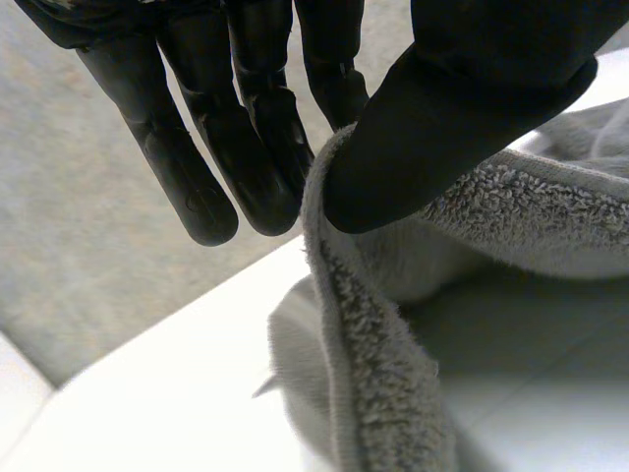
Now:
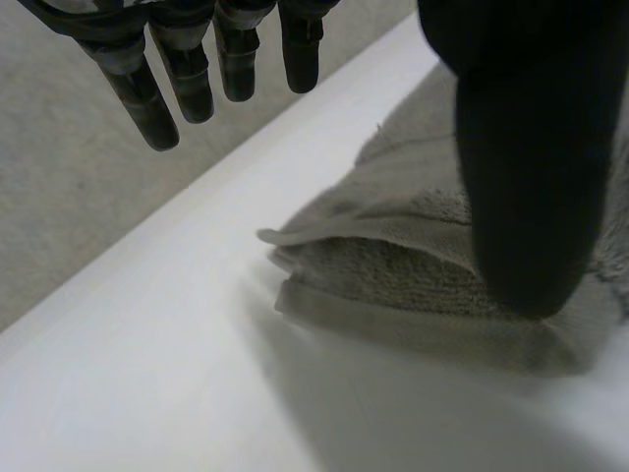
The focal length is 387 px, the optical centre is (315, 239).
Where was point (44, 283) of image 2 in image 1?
[160, 309]
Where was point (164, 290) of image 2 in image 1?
[265, 339]
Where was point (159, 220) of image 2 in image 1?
[263, 269]
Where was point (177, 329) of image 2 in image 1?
[275, 380]
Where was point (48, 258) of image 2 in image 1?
[168, 288]
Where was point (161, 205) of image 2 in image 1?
[266, 254]
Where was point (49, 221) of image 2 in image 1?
[174, 257]
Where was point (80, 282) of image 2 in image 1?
[189, 314]
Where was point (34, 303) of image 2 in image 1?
[150, 325]
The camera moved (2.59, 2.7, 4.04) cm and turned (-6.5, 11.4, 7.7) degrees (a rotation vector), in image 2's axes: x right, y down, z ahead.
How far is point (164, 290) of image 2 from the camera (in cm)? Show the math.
Same point in image 1: (265, 339)
Lens distortion: small
Without the rotation = (265, 339) rotated by (6.5, -11.4, -7.7) degrees = (197, 308)
Shift in x = 197 - 164 = 33 px
Pixels from centre = 197 - 315 = -118 px
Depth = (focal length * move right - pixels from centre * move ahead) / shift = (387 * 2.59 - (-118) * 4.04) / 33 = (1002.33 - (-476.72)) / 33 = 1479.05 / 33 = 44.8 cm
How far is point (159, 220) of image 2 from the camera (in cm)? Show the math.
Same point in image 1: (263, 269)
Lens distortion: small
Without the rotation = (263, 269) rotated by (6.5, -11.4, -7.7) degrees = (184, 238)
Shift in x = 184 - 159 = 25 px
Pixels from centre = 184 - 315 = -131 px
Depth = (focal length * move right - pixels from centre * move ahead) / shift = (387 * 2.59 - (-131) * 4.04) / 25 = (1002.33 - (-529.24)) / 25 = 1531.57 / 25 = 61.3 cm
